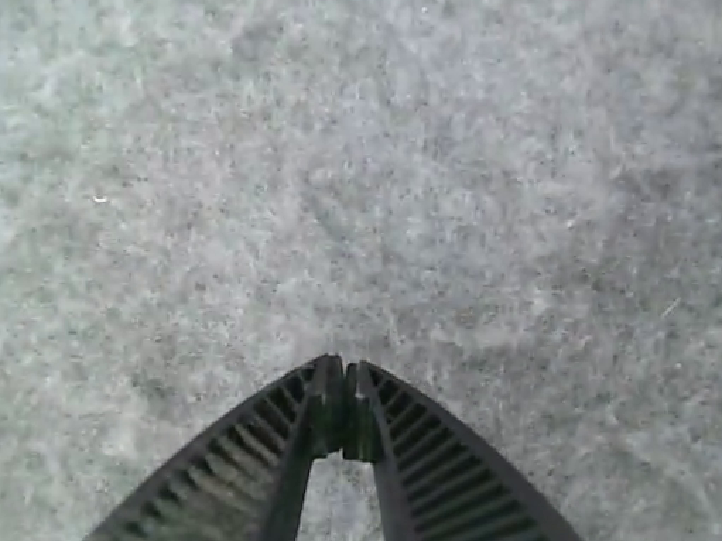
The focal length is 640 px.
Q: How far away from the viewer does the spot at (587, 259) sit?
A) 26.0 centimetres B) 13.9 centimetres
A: B
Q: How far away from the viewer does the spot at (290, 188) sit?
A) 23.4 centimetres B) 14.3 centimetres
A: B
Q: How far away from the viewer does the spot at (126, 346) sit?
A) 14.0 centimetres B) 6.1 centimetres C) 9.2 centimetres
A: A
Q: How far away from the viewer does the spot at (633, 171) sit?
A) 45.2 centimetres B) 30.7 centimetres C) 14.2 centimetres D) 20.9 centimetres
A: C
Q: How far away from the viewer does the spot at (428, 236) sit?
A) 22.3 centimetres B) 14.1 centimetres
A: B
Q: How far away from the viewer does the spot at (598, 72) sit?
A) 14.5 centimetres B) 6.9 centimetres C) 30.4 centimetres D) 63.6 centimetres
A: A
